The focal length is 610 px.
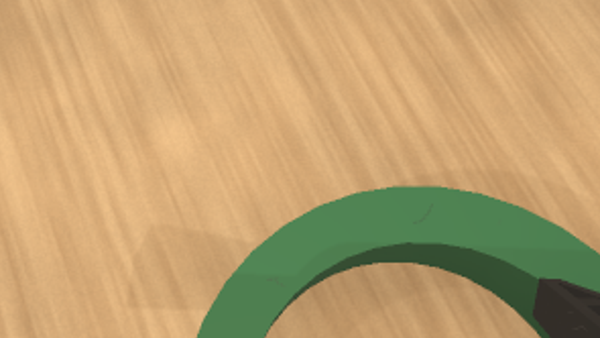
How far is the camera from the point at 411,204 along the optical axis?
0.445 ft

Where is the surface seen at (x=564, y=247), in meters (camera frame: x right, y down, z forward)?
(0.054, 0.016, 0.135)

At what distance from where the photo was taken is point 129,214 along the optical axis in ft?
0.51

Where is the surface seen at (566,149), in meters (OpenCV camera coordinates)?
(0.068, -0.005, 0.169)

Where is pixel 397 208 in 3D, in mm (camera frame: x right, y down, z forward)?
(20, 8, 135)

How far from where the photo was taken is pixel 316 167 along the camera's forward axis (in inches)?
6.38

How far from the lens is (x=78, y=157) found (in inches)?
6.20

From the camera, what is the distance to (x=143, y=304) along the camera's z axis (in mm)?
147

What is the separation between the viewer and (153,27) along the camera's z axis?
17.2 cm

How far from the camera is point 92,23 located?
0.560ft

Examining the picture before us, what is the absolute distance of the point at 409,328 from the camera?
0.495ft

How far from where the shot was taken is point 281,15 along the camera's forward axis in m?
0.18
